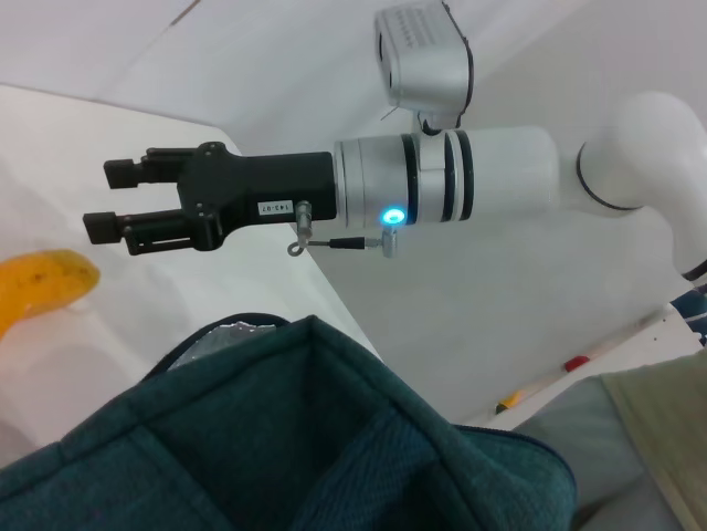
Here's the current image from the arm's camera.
Question: what depth is the spot at (702, 458) at
Answer in cm.
Answer: Close to 79.0 cm.

Question: How much is the distance from the banana at (38, 285) to the spot at (539, 266)? Answer in cm.
Answer: Approximately 130.8 cm.

Question: Estimate depth: the banana at (38, 285). Answer in cm.
Answer: Maybe 38.3 cm.

Question: I need to know which is nearer the camera, the spot at (426, 308) or the spot at (235, 87).
Answer: Going with the spot at (235, 87).

Question: For the log: distance between the spot at (419, 281) and the spot at (235, 87)? Answer in cm.
Answer: About 93.7 cm apart.

Question: For the spot at (419, 281) and the spot at (62, 263), which is farther from the camera?
Answer: the spot at (419, 281)

Question: What's the camera depth reading for the spot at (539, 266)? Answer in cm.
Answer: About 153.8 cm.

Question: i need the depth for the spot at (239, 112)
Answer in cm.
Answer: Looks like 82.9 cm.

